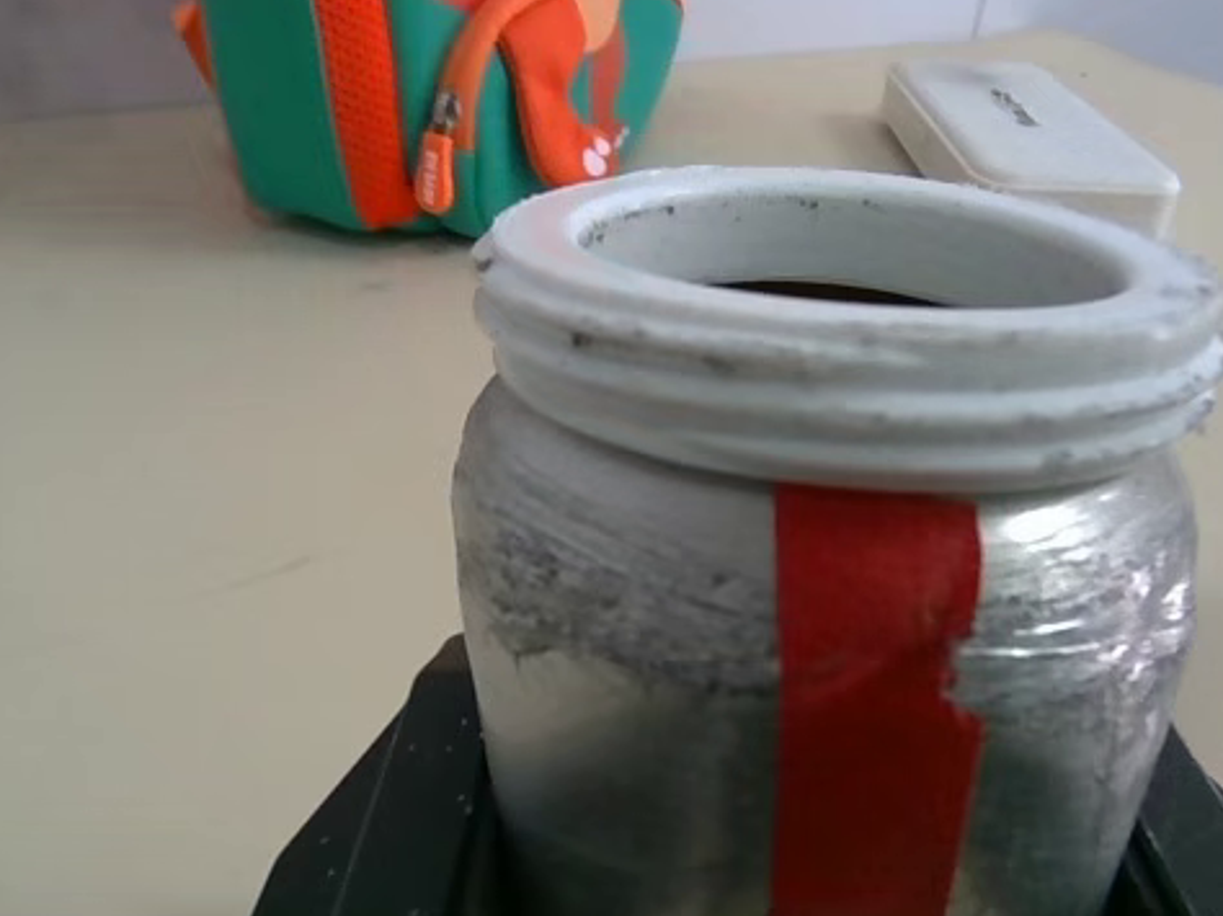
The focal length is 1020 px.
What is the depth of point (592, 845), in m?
0.06
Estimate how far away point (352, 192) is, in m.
0.37
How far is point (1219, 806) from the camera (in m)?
0.07
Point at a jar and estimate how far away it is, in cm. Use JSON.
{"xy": [826, 566], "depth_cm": 5.3}
